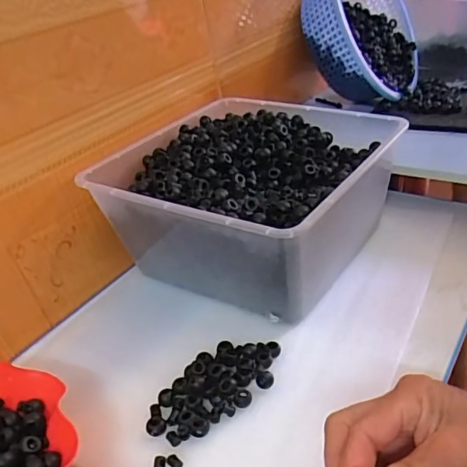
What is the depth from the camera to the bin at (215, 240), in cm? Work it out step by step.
Opposite edges: (76, 182), (390, 182)
Physical size across the line of sight ~ 40.0 cm
Size in the image = 390 - 76 = 314 px
Focal length ~ 480 px
Distance from the camera = focal length * physical size / size in the image = 480 * 40.0 / 314 = 61.1 cm
